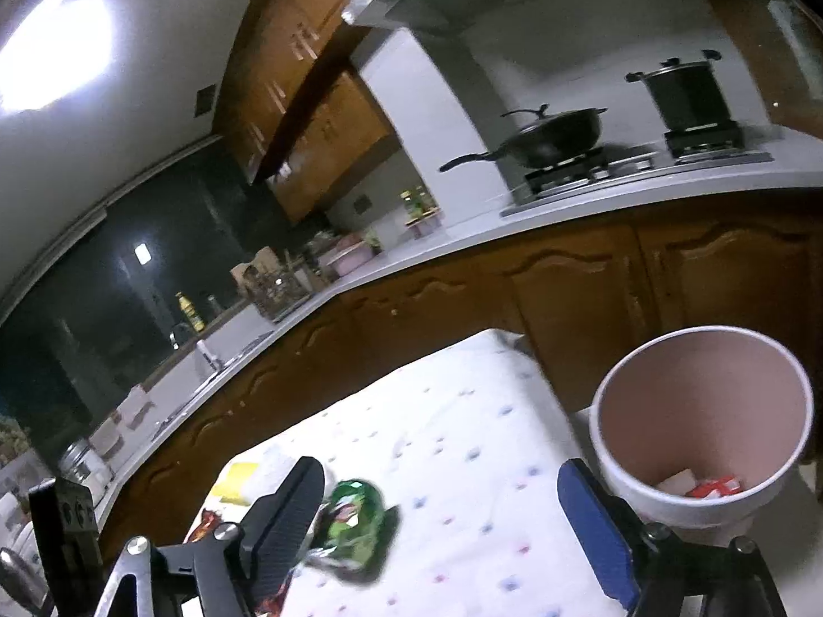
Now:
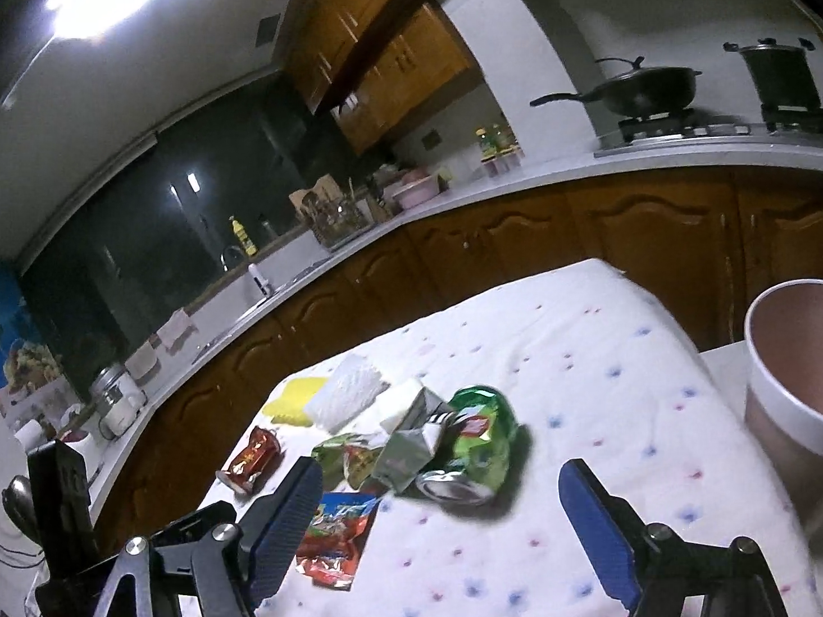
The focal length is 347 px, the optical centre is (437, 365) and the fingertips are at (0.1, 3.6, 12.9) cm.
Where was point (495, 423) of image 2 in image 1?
[361, 509]
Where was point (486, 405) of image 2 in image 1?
[357, 495]
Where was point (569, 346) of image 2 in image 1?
[443, 430]
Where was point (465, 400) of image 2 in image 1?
[342, 491]
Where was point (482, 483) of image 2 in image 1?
[351, 558]
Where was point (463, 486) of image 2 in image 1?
[337, 560]
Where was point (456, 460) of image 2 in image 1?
[330, 541]
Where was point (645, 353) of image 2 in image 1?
[503, 434]
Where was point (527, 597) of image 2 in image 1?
out of view
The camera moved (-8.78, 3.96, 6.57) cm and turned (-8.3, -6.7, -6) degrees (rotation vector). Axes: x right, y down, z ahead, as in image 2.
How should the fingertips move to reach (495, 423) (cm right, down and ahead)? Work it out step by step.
Match in image 1: (361, 509)
Lens distortion: too large to triangulate
Estimated depth ≈ 24.7 cm
Right of the camera = (x - centre x) · depth / focal length = (495 - 437) · 24.7 / 347 = 4.1 cm
Down from the camera = (y - centre y) · depth / focal length = (423 - 365) · 24.7 / 347 = 4.1 cm
Offset = (right, down, depth) - fingertips = (4.1, 4.1, 24.7) - (0.1, 3.6, 12.9) = (4.0, 0.5, 11.8) cm
Is that point where the fingertips would close? no
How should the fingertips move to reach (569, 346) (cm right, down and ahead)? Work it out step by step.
Match in image 1: (443, 430)
Lens distortion: too large to triangulate
Estimated depth ≈ 34.1 cm
Right of the camera ≈ 13.7 cm
Down from the camera ≈ -2.0 cm
Offset = (right, down, depth) - fingertips = (13.7, -2.0, 34.1) - (0.1, 3.6, 12.9) = (13.6, -5.6, 21.2) cm
Is that point where the fingertips would close? no
